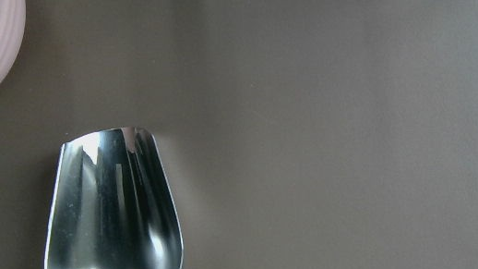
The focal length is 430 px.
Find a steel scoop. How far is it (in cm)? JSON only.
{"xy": [113, 234], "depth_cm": 31.4}
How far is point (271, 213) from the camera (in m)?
0.338
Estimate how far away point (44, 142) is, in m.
0.336
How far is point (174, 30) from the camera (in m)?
0.337
